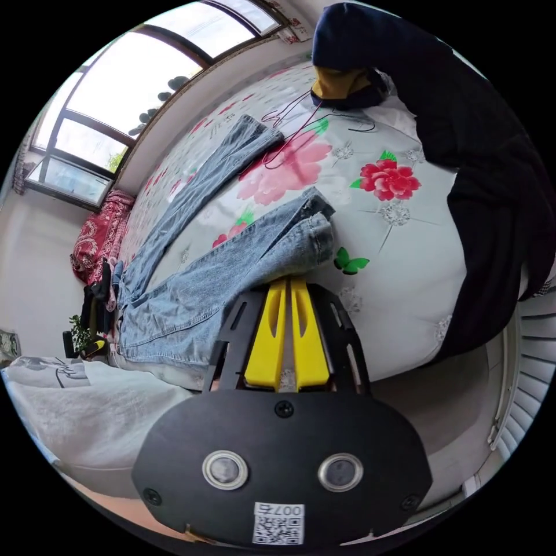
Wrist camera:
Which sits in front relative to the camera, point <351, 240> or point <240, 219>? point <351, 240>
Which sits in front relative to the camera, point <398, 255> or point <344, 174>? point <398, 255>
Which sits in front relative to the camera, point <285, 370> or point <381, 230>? point <381, 230>
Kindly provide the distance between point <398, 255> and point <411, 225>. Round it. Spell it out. four centimetres
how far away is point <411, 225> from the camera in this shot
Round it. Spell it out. twelve centimetres
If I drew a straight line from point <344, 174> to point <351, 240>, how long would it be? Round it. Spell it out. ten centimetres
